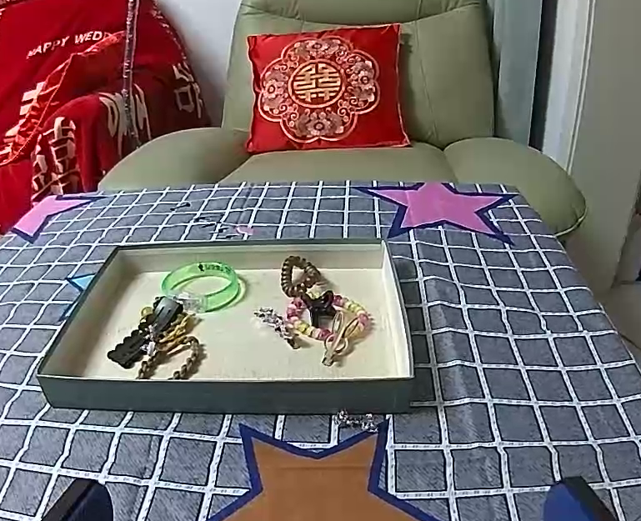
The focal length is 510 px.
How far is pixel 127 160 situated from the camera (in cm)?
106.2

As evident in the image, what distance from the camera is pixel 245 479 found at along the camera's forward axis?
31.0 centimetres

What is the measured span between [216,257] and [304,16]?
3.759 feet

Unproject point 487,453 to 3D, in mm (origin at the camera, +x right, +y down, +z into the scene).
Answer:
(116, 131, 324)

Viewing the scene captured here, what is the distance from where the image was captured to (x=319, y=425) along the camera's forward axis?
354mm

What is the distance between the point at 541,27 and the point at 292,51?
0.729 m

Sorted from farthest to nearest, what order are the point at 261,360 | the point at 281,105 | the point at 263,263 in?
the point at 281,105, the point at 263,263, the point at 261,360

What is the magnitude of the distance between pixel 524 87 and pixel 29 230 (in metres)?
1.337

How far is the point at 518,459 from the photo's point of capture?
0.317 meters

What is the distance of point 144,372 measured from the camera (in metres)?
0.392

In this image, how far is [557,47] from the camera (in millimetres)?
1296

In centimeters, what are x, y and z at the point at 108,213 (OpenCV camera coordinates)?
(-30.8, -7.5, 70.5)

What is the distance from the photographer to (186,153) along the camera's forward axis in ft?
3.634

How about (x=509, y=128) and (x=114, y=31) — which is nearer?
(x=509, y=128)

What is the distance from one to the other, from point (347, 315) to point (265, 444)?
15.9cm

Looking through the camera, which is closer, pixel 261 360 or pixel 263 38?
pixel 261 360

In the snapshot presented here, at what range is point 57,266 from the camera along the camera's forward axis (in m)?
0.571

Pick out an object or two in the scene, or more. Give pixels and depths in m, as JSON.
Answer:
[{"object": "tray", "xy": [224, 394], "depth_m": 0.351}, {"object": "orange star", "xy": [320, 507], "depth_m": 0.292}]
